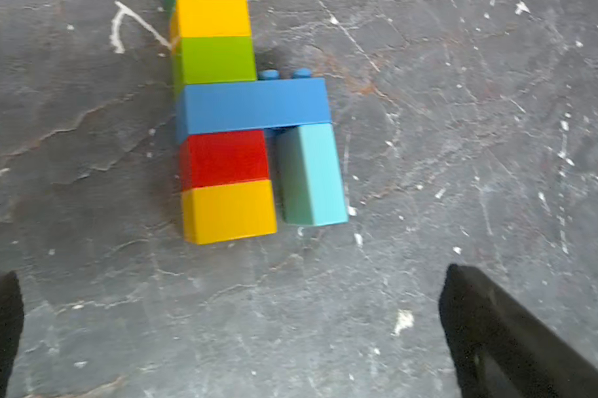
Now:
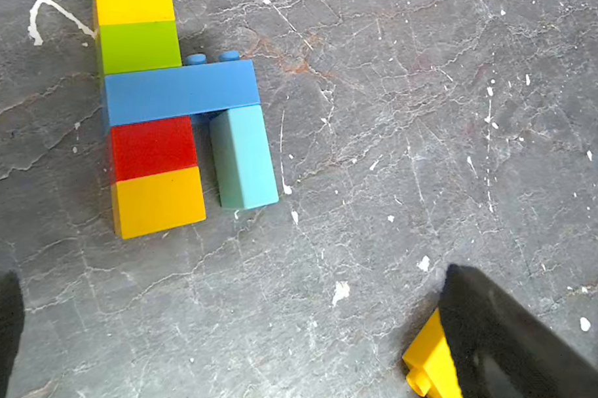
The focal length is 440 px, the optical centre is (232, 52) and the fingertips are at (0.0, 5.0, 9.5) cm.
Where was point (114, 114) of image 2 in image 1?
[192, 123]
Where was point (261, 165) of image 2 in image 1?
[331, 183]
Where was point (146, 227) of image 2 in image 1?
[218, 235]
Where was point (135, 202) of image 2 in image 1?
[209, 210]
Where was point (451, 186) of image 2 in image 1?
[522, 221]
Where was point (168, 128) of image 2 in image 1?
[242, 140]
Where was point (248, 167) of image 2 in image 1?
[318, 185]
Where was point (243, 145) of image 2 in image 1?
[313, 162]
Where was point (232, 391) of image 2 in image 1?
out of view
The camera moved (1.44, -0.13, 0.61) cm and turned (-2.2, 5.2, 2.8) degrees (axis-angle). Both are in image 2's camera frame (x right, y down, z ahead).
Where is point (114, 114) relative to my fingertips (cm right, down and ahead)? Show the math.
In image 1: (192, 123)
Lens distortion: small
With the camera's turn undone = (192, 123) rotated by (2.2, -5.2, -2.8) degrees = (155, 109)
Shift in x = 155 - 114 = 41 px
Pixels from centre = 155 - 232 = -77 px
Depth = (focal length × move right - pixels from centre × move ahead) / shift = (440 × 1.44 - (-77) × 0.61) / 41 = (633.6 - (-46.97)) / 41 = 680.57 / 41 = 16.6 cm
Right of the camera = (x - centre x) × depth / focal length = (114 - 232) × 16.6 / 440 = -4.5 cm
Down from the camera = (y - centre y) × depth / focal length = (114 - 52) × 16.6 / 440 = 2.3 cm
Offset = (right, down, depth) - fingertips = (-4.5, 2.3, 16.6) - (0.0, 5.0, 9.5) = (-4.5, -2.7, 7.1) cm
Between the fingers? no
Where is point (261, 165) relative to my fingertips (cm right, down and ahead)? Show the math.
In image 1: (331, 183)
Lens distortion: small
With the camera's turn undone = (331, 183) rotated by (2.2, -5.2, -2.8) degrees = (295, 159)
Shift in x = 295 - 261 = 34 px
Pixels from centre = 295 - 232 = 63 px
Depth = (focal length × move right - pixels from centre × move ahead) / shift = (440 × 1.44 - 63 × 0.61) / 34 = (633.6 - 38.43) / 34 = 595.17 / 34 = 17.5 cm
Right of the camera ≈ 1.2 cm
Down from the camera ≈ 4.2 cm
Offset = (right, down, depth) - fingertips = (1.2, 4.2, 17.5) - (0.0, 5.0, 9.5) = (1.2, -0.8, 8.0) cm
Between the fingers? no
